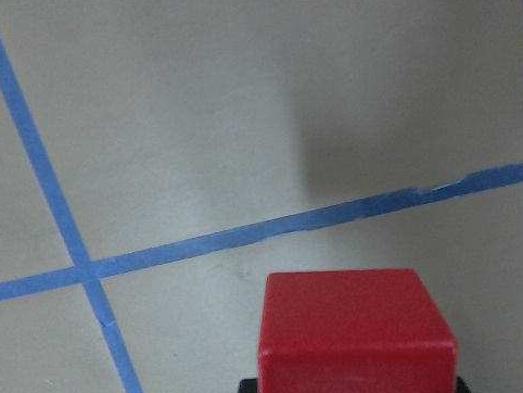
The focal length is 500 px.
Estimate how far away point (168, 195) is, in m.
0.25
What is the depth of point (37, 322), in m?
0.28
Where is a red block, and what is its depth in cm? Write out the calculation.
Position in the image: (357, 352)
Endpoints: (258, 376), (454, 376)
Apparent span = 454 - 258 = 196 px
Real span ~ 4.9 cm
Depth = focal length * real span / apparent span = 500 * 4.9 / 196 = 12.5 cm
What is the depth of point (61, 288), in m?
0.27
